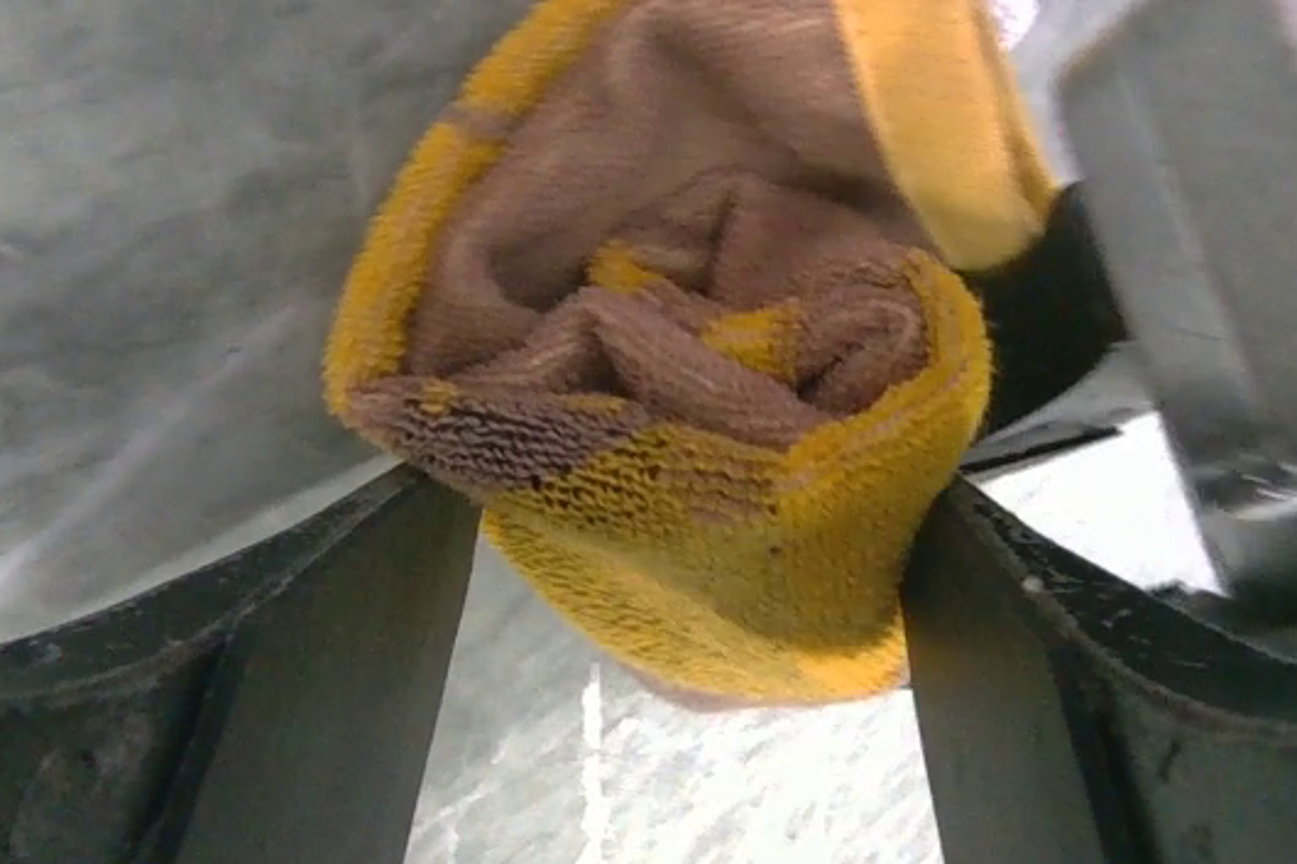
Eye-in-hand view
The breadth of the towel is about 90 millimetres.
